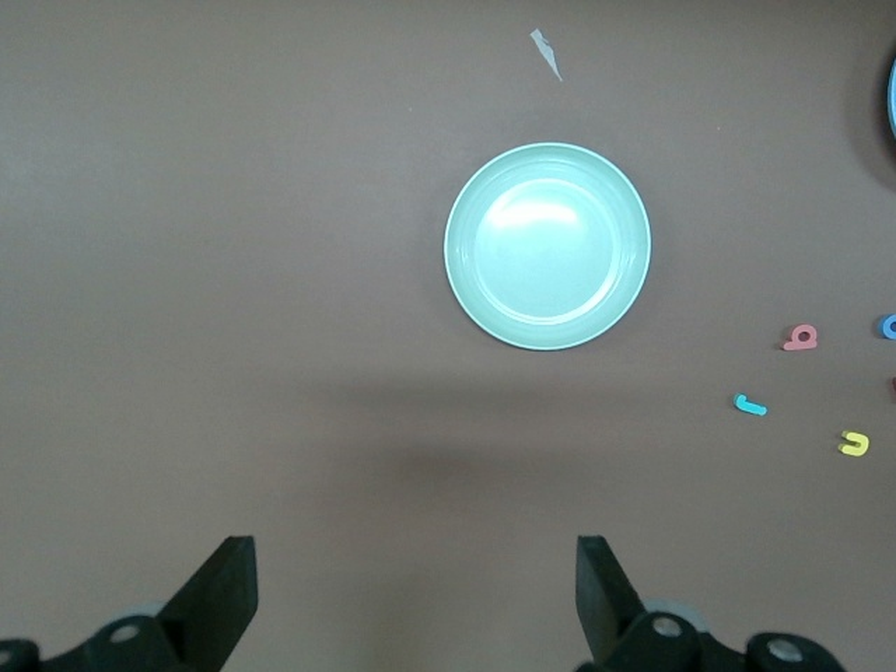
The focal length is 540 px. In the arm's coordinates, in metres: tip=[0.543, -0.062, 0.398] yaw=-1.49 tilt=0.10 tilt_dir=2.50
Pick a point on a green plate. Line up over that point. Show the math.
Green plate: at (549, 230)
Spot straight below the gripper: (469, 338)
Error right in the picture ~ 0.081 m
Error up in the picture ~ 0.108 m
Picture right, in the arm's axes = (cos(yaw), sin(yaw)) = (cos(-1.49), sin(-1.49)) = (0.081, -0.997)
Picture up, in the arm's axes = (-sin(yaw), cos(yaw)) = (0.997, 0.081)
Move = error right * picture right + error up * picture up = 0.081 * (0.081, -0.997) + 0.108 * (0.997, 0.081) = (0.114, -0.072) m
New position = tip + move = (0.543, -0.062) + (0.114, -0.072) = (0.657, -0.134) m
Length of the move = sqrt(0.114**2 + (-0.072)**2) = 0.135 m
Lined up before the move (within 0.02 m)? 0.135 >= 0.02, so no
